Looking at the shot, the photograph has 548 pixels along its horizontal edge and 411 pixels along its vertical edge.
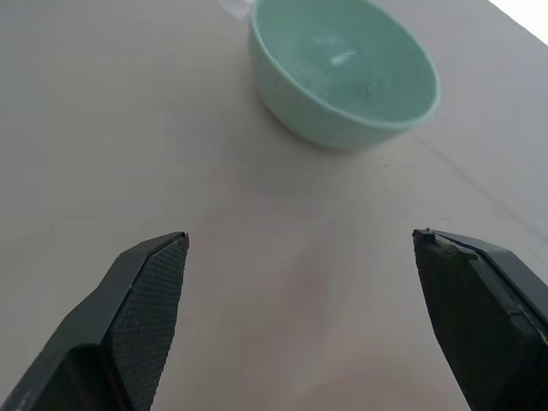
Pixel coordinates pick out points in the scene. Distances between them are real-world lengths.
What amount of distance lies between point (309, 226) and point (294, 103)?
0.071 meters

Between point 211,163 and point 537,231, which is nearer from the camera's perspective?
point 211,163

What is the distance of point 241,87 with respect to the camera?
24.2 centimetres

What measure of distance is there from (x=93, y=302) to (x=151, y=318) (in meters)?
0.014

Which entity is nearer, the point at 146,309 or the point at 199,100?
the point at 146,309

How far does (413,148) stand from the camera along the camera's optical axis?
0.278 meters

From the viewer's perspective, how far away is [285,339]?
157mm

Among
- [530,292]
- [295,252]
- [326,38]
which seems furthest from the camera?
[326,38]

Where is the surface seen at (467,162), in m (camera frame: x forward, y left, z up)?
(0.291, -0.172, 0.038)

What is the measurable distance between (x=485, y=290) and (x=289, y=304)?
112 mm

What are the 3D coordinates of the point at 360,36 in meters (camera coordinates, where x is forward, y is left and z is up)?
(0.255, -0.070, 0.129)

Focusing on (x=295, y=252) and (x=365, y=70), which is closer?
(x=295, y=252)

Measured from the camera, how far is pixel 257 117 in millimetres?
233

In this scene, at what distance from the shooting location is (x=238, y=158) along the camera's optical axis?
20.9cm

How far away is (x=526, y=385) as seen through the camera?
0.058m

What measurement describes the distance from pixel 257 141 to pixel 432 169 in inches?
5.90

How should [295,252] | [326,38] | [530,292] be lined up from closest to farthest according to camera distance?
[530,292] < [295,252] < [326,38]

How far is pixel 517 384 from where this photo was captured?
0.194 ft

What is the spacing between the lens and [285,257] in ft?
0.599

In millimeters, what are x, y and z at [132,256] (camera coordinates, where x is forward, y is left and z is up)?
(77, 31, -12)

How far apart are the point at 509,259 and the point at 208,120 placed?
18.4 centimetres

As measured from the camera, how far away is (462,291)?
0.240 feet
